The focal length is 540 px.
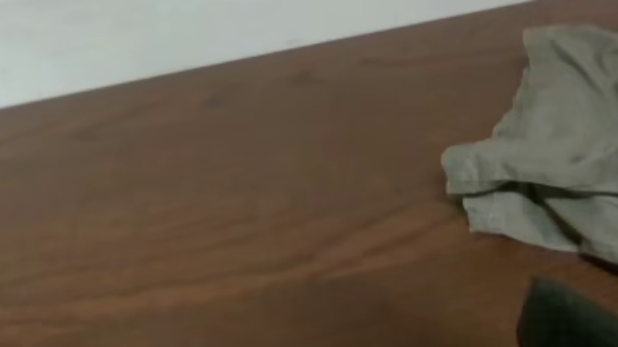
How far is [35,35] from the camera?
0.534 m

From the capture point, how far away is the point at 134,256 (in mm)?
359

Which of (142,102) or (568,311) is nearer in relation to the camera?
(568,311)

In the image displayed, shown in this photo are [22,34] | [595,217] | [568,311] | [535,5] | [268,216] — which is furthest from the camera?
[535,5]

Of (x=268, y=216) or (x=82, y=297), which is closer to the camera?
(x=82, y=297)

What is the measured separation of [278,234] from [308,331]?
7.8cm

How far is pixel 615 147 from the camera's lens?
11.76 inches

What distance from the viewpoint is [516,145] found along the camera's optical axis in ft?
1.079

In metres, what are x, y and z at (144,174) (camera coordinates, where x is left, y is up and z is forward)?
(0.135, -0.001, 0.436)

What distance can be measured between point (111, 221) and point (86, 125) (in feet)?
0.544

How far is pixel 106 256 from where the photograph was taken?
0.362 m

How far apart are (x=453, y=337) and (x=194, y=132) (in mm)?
283

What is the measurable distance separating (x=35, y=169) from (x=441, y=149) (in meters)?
0.344

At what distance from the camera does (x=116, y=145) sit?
0.479m

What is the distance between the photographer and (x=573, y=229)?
0.316 m

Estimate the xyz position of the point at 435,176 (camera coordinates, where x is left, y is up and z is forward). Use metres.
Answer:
(-0.088, -0.001, 0.395)

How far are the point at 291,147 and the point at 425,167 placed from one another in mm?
107

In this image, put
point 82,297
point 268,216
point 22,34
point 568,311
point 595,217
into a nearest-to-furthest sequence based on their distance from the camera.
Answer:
point 568,311 → point 595,217 → point 82,297 → point 268,216 → point 22,34

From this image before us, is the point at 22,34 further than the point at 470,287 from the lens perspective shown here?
Yes

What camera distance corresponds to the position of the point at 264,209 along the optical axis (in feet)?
1.261

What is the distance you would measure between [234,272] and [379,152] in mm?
153

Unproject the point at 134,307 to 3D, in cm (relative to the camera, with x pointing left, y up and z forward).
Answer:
(10.5, -8.0, 32.4)

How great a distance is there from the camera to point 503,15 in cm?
60.6
